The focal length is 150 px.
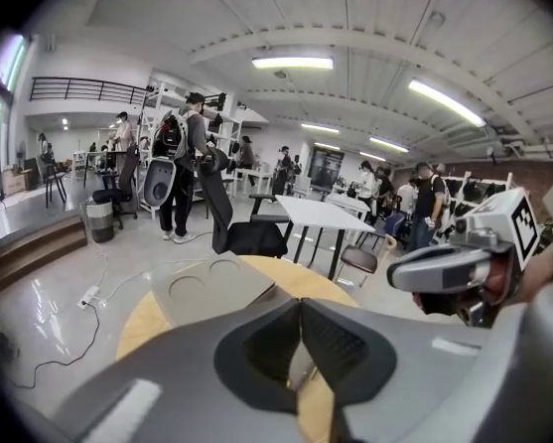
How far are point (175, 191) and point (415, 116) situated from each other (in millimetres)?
4391

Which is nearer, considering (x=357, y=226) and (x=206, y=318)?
(x=206, y=318)

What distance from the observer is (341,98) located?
2.60 m

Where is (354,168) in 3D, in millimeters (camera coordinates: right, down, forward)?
(2537, -1782, 4369)

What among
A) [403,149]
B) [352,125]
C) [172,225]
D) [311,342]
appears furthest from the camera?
[352,125]

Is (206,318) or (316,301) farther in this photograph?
(206,318)

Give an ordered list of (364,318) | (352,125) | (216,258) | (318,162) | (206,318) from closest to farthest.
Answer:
(364,318)
(206,318)
(216,258)
(352,125)
(318,162)

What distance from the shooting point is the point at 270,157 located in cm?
519.4

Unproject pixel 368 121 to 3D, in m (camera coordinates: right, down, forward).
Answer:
(2.363, -2.699, 3.104)

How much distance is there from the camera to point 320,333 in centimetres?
8.0

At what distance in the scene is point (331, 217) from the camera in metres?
1.10

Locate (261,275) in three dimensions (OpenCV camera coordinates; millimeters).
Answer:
(-42, 144, 387)

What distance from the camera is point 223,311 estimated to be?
0.27 meters

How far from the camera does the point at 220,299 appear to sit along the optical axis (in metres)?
0.29

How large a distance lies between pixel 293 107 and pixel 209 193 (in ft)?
14.14

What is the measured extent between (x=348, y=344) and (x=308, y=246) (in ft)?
7.07

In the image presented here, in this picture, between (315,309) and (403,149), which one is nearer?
(315,309)

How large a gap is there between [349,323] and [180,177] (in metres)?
1.85

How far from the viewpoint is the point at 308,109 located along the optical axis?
3605 mm

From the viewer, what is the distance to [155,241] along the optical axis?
158.5 cm

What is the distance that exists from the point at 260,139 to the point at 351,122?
3155 millimetres

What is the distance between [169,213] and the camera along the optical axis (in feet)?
5.53

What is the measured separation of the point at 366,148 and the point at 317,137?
172.4 cm
